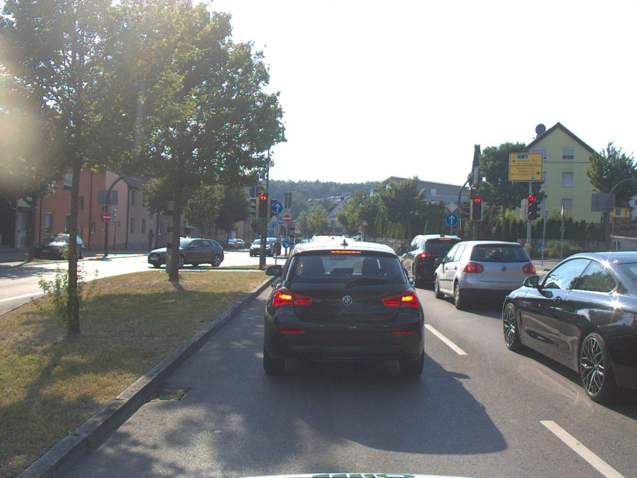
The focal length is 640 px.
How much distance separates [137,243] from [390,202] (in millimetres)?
25985

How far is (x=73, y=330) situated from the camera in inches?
335

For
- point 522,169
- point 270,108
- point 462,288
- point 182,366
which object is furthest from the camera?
point 522,169

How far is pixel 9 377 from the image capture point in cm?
617

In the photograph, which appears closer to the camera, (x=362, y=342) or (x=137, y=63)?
(x=362, y=342)

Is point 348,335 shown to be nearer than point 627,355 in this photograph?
No

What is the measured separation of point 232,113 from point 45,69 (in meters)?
10.1

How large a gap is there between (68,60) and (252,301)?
788 cm

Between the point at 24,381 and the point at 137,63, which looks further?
the point at 137,63

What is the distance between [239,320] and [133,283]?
8.29m

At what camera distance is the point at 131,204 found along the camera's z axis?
209 ft

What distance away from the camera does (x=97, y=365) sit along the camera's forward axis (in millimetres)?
6809

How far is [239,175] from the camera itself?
1888 cm

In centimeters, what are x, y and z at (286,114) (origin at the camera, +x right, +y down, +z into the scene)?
(-94, -352, 1906)

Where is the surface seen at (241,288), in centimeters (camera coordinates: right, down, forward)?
(-201, 125, 1689)

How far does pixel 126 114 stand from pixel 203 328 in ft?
11.0

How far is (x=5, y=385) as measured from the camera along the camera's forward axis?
19.1ft

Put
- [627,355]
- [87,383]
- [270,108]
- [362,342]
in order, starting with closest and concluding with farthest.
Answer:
[627,355] → [87,383] → [362,342] → [270,108]

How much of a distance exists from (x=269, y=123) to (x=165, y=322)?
9.42 metres

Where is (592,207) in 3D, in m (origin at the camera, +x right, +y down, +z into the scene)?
(24.08, -2.65, 56.08)

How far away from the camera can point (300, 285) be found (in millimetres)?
6623

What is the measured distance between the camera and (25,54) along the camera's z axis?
23.2 feet

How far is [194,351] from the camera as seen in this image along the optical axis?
26.9 ft
